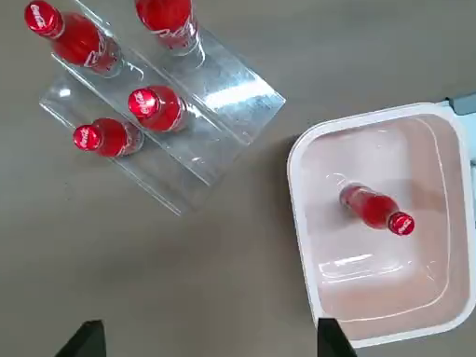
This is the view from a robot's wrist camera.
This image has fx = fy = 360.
In the end effector frame, the vertical misalignment between the approach axis and the Coca-Cola bottle at (159,110) is 11 cm up.
Before approaching the red bottle at (163,0), the arm must first move 5 cm left and 20 cm up.
The gripper's remaining advance to be level with the Coca-Cola bottle at (159,110) is 20 cm.
The side of the gripper that the Coca-Cola bottle at (159,110) is on is the left.
The forward offset of the red bottle at (163,0) from the gripper's fingertips along the gripper's pointing direction is 16 cm.
